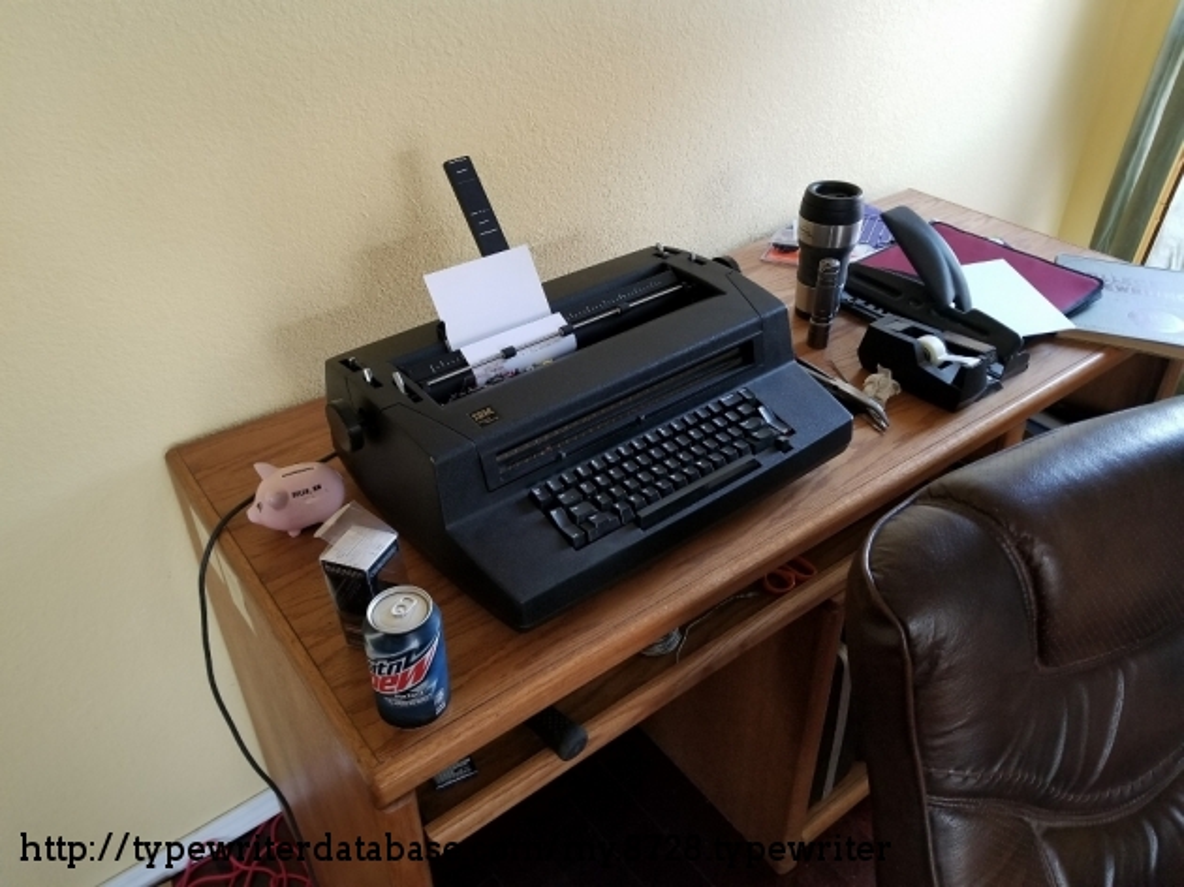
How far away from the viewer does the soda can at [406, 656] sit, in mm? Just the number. 1005
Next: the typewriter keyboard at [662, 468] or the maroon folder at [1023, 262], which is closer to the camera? typewriter keyboard
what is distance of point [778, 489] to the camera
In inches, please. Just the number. 49.8
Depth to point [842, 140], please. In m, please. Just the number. 1.874
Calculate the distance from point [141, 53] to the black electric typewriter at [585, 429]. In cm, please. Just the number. 57.9
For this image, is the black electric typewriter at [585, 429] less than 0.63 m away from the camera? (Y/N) N
